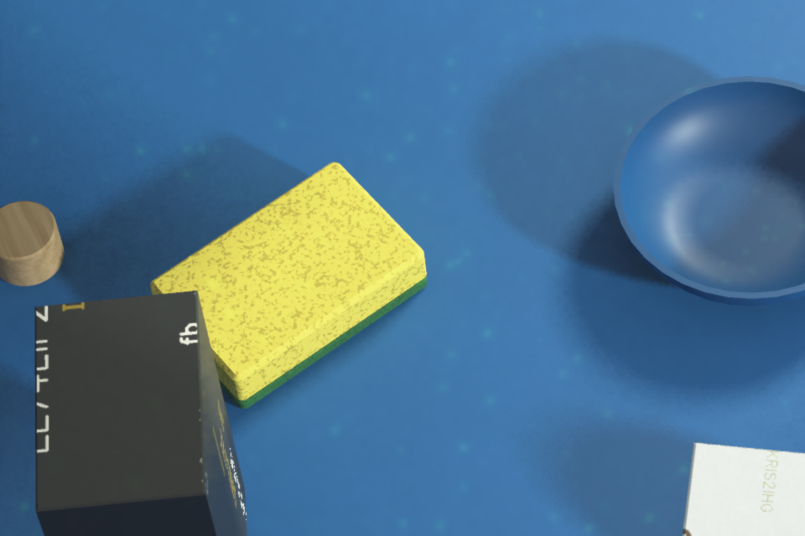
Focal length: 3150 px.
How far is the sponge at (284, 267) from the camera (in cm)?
142.3
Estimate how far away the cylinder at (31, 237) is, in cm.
138.8
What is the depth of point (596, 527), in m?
1.311
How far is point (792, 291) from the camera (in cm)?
133.2
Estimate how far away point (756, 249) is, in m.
1.377
